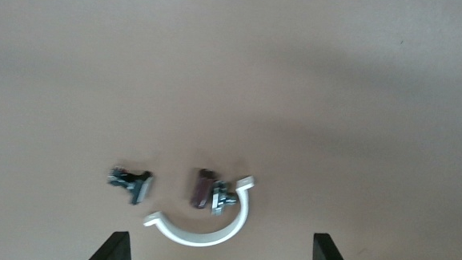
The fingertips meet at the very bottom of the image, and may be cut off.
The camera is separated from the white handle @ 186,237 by 548mm.
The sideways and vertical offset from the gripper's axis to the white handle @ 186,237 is 88mm to the left and 157mm down.
